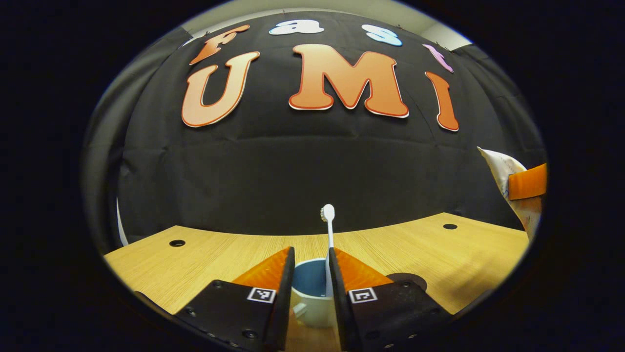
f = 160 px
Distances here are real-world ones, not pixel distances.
(1) Distance of point (367, 226) relative to point (236, 172)? Tell me briefly.
Solution: Close to 455 mm.
(2) What's the distance between point (218, 237) and point (288, 149)? Answer in a sentence.
Solution: My estimate is 376 mm.
(3) what is distance of point (367, 226) to the camera
Tell me briefly.
Solution: Close to 477 mm.
(4) In this picture, how far from the camera is point (285, 230)? Tell me briefly.
Solution: Maybe 449 mm.
